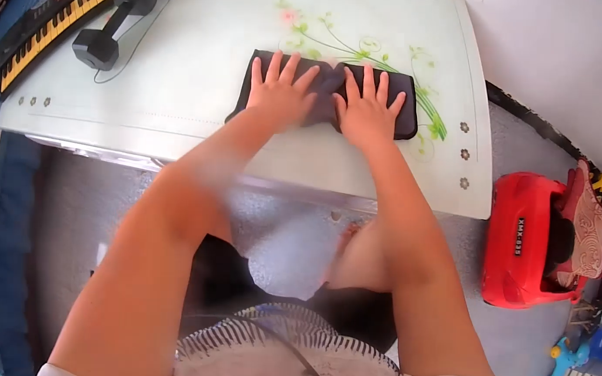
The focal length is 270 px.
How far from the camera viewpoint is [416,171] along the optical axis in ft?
1.59

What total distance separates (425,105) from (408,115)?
0.07 meters

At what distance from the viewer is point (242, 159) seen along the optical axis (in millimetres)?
379

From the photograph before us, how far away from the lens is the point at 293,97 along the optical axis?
43.7cm

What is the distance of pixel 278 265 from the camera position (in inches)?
35.37

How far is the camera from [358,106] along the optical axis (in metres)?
0.44

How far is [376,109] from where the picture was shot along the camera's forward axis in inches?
17.50

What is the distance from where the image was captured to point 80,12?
39.2cm

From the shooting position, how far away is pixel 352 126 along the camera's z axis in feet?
1.45

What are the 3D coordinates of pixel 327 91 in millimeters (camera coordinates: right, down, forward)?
(50, -173, 461)

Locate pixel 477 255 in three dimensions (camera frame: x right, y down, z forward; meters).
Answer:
(0.775, 0.296, 0.957)

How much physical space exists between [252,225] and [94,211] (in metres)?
0.68

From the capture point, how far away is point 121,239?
209mm

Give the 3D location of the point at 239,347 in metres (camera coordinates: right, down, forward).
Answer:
(-0.059, 0.162, 0.231)
